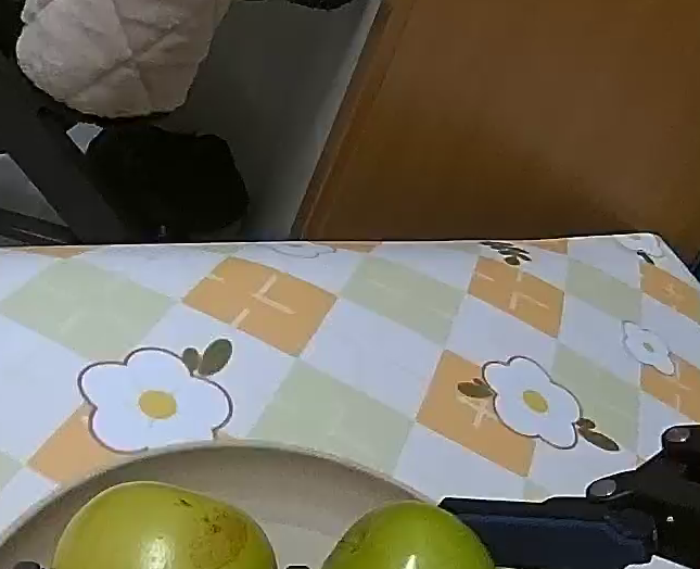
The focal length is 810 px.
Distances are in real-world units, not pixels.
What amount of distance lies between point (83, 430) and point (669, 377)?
338 millimetres

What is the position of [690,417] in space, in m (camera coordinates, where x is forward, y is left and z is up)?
(0.429, -0.197, -0.067)

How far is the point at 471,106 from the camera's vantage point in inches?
22.63

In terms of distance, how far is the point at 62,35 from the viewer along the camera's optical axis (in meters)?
0.62

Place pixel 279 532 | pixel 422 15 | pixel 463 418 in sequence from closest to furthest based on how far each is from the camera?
1. pixel 279 532
2. pixel 463 418
3. pixel 422 15

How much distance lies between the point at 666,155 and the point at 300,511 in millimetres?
462

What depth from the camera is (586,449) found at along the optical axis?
369 millimetres

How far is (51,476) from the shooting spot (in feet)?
0.81

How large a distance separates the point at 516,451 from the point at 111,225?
2.489 feet

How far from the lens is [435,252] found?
1.507 ft

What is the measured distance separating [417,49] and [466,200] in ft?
0.42

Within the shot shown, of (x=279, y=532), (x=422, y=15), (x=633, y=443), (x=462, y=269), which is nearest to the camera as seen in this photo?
(x=279, y=532)

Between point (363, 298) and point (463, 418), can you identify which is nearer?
point (463, 418)

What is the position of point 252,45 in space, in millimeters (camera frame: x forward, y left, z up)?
(1097, 124, 335)

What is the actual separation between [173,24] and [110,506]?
56.5 centimetres

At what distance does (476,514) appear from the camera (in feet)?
0.66

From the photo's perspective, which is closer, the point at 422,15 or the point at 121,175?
the point at 422,15

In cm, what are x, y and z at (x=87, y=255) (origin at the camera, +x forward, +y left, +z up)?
(34.6, 11.5, 1.4)

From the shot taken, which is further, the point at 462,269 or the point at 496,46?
the point at 496,46

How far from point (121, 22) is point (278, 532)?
494mm

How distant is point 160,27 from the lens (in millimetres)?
632

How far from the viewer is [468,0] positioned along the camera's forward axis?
526mm

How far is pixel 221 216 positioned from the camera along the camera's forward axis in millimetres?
1107
